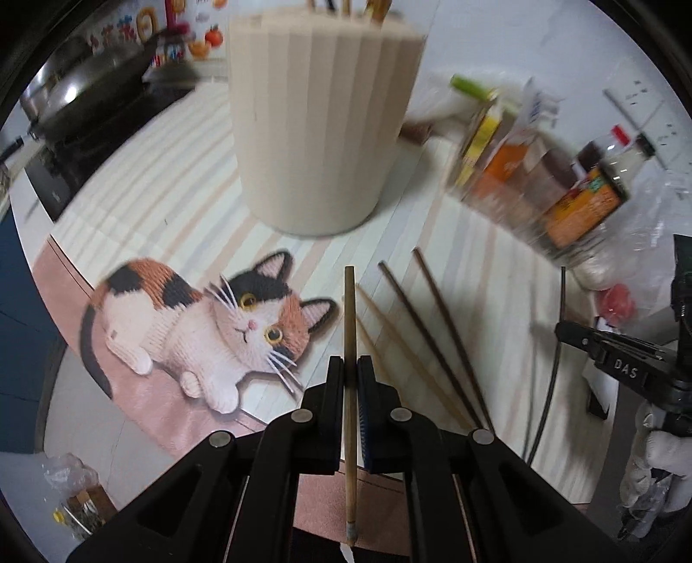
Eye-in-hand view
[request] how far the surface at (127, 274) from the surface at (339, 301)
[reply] 24.2 cm or so.
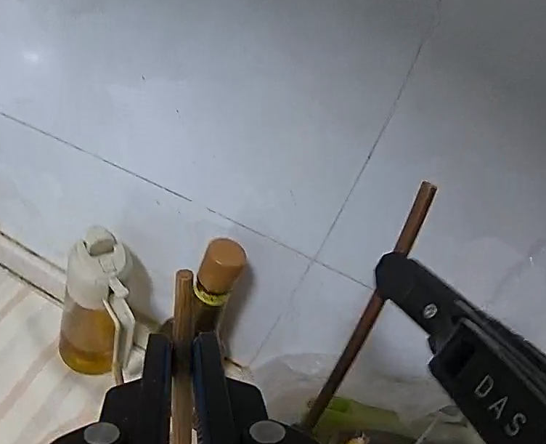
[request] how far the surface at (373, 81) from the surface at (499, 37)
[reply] 9.6 cm or so.
